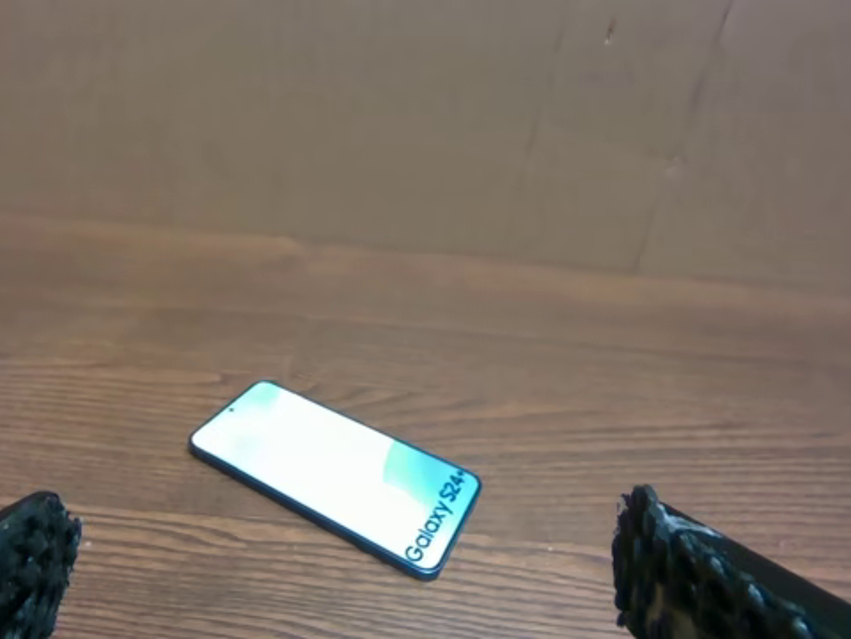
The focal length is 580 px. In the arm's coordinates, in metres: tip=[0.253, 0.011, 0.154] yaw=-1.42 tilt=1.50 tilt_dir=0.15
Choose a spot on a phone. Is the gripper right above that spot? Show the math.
Phone: at (383, 494)
Spot straight below the gripper: below the image
Gap right in the image ≈ 0.035 m
Gap up in the image ≈ 0.155 m
Image right, in the arm's axes = (cos(yaw), sin(yaw)) = (cos(-1.42), sin(-1.42)) = (0.150, -0.989)
Image up, in the arm's axes = (-sin(yaw), cos(yaw)) = (0.989, 0.150)
Move = gap right × image right + gap up × image up = 0.035 × (0.150, -0.989) + 0.155 × (0.989, 0.150) = (0.159, -0.011) m
New position = tip + move = (0.253, 0.011) + (0.159, -0.011) = (0.412, 0.000) m
Length of the move = √(0.159² + (-0.011)²) = 0.159 m
Lined up (within 0.02 m)? 0.159 ≥ 0.02, so no
